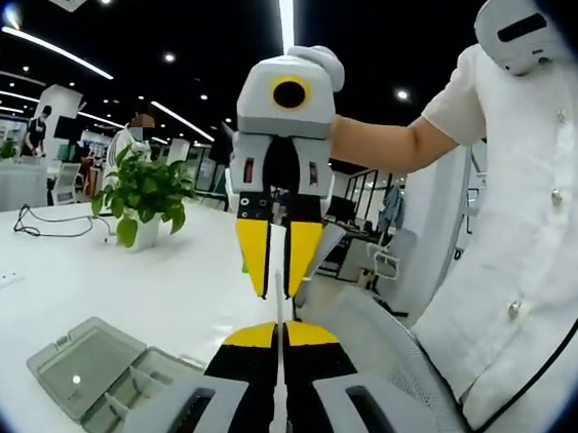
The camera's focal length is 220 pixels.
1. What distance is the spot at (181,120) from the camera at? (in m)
Roughly 4.567 meters
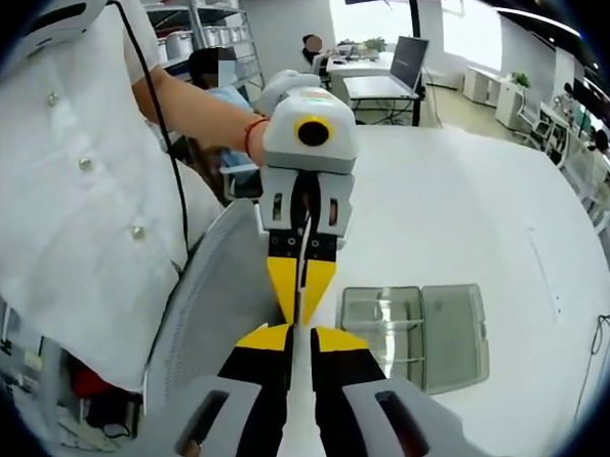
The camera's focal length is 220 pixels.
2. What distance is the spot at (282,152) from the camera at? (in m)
Roughly 0.163 meters
